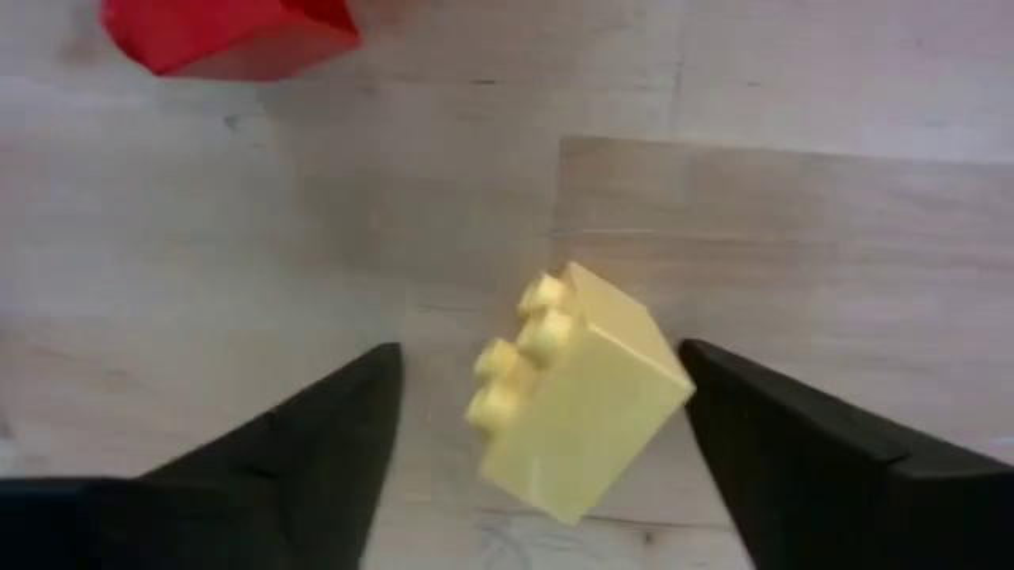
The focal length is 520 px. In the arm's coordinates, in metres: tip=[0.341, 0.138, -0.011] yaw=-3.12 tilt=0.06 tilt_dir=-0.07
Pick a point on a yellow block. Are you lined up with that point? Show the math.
Yellow block: at (574, 395)
Where the gripper would land: (555, 369)
Error right in the picture ≈ 0.001 m
Error up in the picture ≈ 0.016 m (measured in the arm's xy plane; from this camera angle, the point appears below the landing spot)
Picture right, in the arm's axes = (cos(yaw), sin(yaw)) = (cos(-3.12), sin(-3.12)) = (-1.000, -0.022)
Picture up, in the arm's axes = (-sin(yaw), cos(yaw)) = (0.022, -1.000)
Move = error right × picture right + error up × picture up = 0.001 × (-1.000, -0.022) + 0.016 × (0.022, -1.000) = (-0.001, -0.016) m
Target = tip + move = (0.341, 0.138) + (-0.001, -0.016) = (0.340, 0.122) m
Length of the move = √((-0.001)² + (-0.016)²) = 0.016 m
Lined up (within 0.02 m)? 0.016 < 0.02, so yes
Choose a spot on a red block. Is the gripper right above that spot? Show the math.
Red block: at (230, 37)
Where the gripper would land: (555, 369)
Error right in the picture ≈ -0.040 m
Error up in the picture ≈ 0.061 m
Picture right, in the arm's axes = (cos(yaw), sin(yaw)) = (cos(-3.12), sin(-3.12)) = (-1.000, -0.022)
Picture up, in the arm's axes = (-sin(yaw), cos(yaw)) = (0.022, -1.000)
Move = error right × picture right + error up × picture up = -0.040 × (-1.000, -0.022) + 0.061 × (0.022, -1.000) = (0.041, -0.060) m
Target = tip + move = (0.341, 0.138) + (0.041, -0.060) = (0.382, 0.078) m
Length of the move = √(0.041² + (-0.060)²) = 0.073 m
Lined up (within 0.02 m)? 0.073 ≥ 0.02, so no
